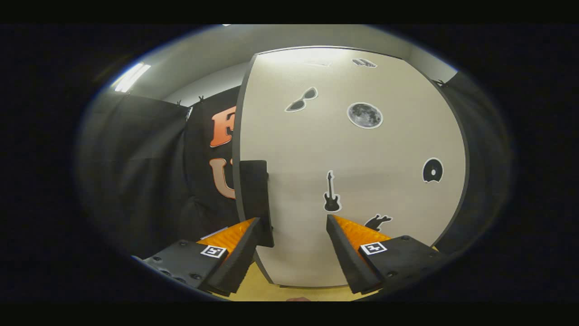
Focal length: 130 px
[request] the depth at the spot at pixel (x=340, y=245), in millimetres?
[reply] The range from the camera to the spot at pixel (x=340, y=245) is 93 mm.
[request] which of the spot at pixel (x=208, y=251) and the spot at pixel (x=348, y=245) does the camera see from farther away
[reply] Depth comparison of the spot at pixel (x=208, y=251) and the spot at pixel (x=348, y=245): the farther is the spot at pixel (x=348, y=245).
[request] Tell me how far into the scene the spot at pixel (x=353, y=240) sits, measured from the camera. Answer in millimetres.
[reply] The distance from the camera to the spot at pixel (x=353, y=240) is 89 mm.
